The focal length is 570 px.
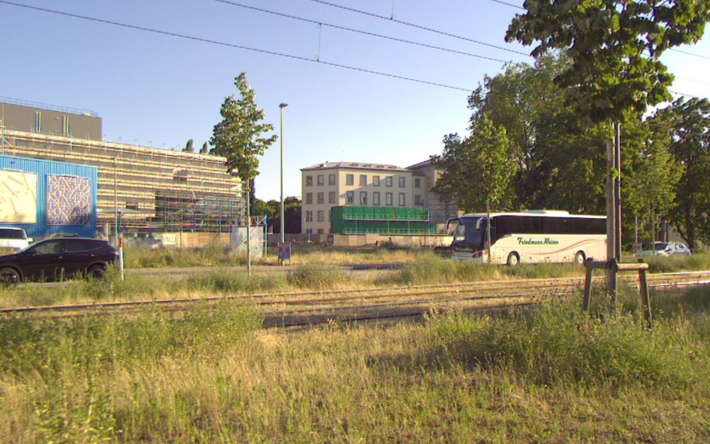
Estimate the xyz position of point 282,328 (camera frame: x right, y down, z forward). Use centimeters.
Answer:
(-109, 153, 853)

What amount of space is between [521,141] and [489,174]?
142 feet

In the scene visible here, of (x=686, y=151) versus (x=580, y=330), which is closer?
(x=580, y=330)

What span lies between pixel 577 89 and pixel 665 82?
1.02 meters

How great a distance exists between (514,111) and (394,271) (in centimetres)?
5658

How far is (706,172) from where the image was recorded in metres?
59.3

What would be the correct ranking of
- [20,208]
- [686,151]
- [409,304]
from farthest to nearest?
1. [686,151]
2. [20,208]
3. [409,304]

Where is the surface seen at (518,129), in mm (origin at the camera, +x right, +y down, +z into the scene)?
(18491, -10034, 66456)

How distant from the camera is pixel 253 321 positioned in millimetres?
7535

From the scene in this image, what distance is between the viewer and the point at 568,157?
4557 cm

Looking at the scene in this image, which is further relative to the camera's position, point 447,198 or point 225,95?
point 447,198

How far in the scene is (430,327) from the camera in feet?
26.3

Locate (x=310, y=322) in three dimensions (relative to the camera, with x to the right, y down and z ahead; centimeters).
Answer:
(-70, 150, 891)

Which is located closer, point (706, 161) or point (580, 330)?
point (580, 330)

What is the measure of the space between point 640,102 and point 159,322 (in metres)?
5.99

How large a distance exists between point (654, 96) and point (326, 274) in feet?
37.3

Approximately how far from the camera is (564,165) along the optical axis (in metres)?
45.3

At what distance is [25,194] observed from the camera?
4940cm

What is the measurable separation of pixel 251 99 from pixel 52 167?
139 ft

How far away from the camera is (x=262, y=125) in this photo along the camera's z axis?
17.6m

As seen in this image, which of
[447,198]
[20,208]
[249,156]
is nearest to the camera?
[249,156]

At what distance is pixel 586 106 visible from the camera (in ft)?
22.8

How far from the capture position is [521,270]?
66.9 ft
